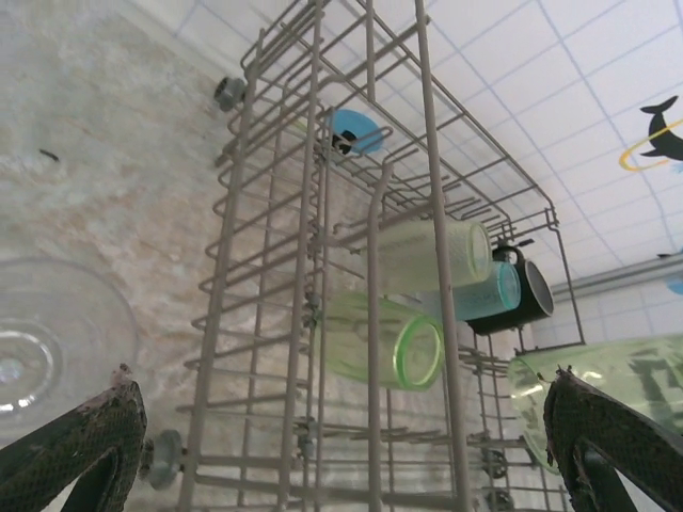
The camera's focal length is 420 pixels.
[INFO] the spot at pixel (x=507, y=347) or the spot at pixel (x=140, y=312) farther away: The spot at pixel (x=507, y=347)
[INFO] distance between the spot at pixel (x=332, y=457) and the spot at pixel (x=507, y=347): 47 cm
[INFO] camera depth of the spot at pixel (x=599, y=41): 43 cm
[INFO] distance the spot at pixel (x=140, y=312) to the spot at pixel (x=682, y=385): 39 cm
[INFO] the spot at pixel (x=682, y=385) camera range: 29 cm
[INFO] camera depth of the spot at pixel (x=183, y=41): 44 cm
[INFO] the spot at pixel (x=183, y=41)–the spot at pixel (x=599, y=41) distance: 43 cm
[INFO] the spot at pixel (x=259, y=282) depth: 39 cm
